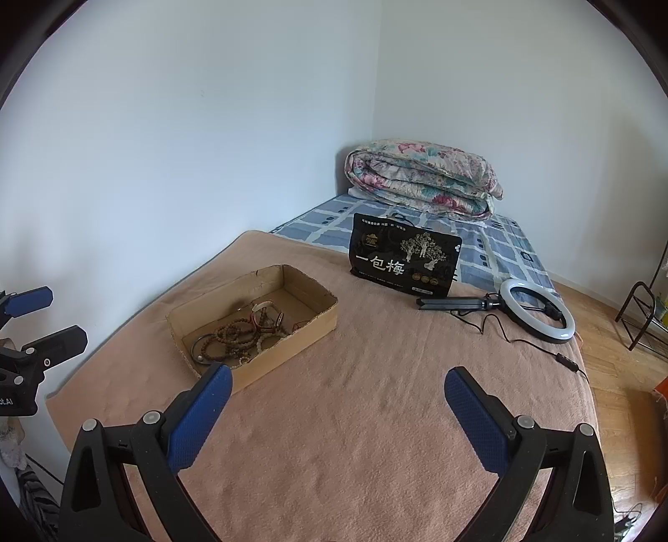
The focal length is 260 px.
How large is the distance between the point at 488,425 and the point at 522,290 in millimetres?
726

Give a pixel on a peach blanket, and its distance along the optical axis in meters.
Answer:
[355, 437], 0.292 meters

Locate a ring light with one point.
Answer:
(538,311)

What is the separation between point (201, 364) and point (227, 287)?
15.2 centimetres

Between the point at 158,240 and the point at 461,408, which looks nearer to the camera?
the point at 461,408

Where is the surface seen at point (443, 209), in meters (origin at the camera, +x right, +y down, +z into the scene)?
(0.498, -0.373, 1.077)

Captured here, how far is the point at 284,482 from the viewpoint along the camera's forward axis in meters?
0.236

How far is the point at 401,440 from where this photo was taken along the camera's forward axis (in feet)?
0.949

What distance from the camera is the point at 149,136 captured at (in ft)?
1.112

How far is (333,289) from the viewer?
0.557m

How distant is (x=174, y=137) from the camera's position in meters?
0.394

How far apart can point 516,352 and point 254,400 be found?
1.596 feet

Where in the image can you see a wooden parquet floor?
[605, 358]

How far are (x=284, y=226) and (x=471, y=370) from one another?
0.736m

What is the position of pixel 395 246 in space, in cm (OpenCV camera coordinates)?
(12.5, -9.1, 52.8)

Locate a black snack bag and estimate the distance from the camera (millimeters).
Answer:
(403,260), 529 millimeters

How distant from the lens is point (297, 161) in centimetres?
85.2

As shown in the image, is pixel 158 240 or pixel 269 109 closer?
pixel 158 240

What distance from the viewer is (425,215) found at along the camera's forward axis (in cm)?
109.1

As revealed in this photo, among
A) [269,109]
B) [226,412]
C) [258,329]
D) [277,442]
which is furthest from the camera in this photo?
[269,109]

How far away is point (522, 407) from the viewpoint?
1.023 feet
